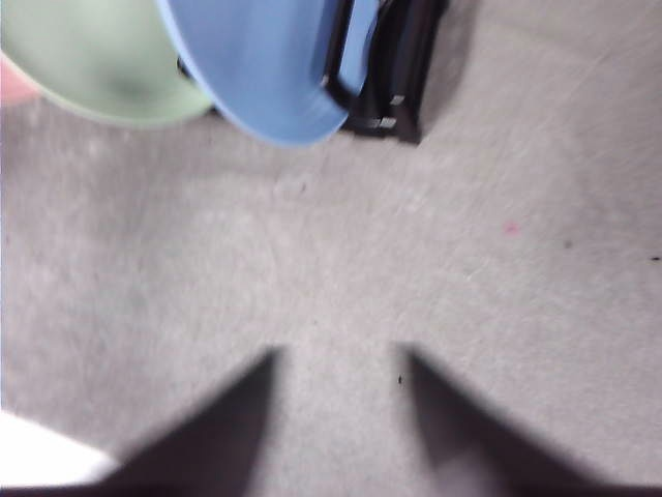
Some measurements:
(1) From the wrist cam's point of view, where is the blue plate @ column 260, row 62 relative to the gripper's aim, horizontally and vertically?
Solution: 4.6 cm to the left and 7.4 cm up, then it's aligned.
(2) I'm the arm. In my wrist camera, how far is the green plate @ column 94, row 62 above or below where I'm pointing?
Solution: Offset is 7.4 cm up.
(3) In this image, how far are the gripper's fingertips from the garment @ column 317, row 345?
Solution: I can't find the garment in this picture.
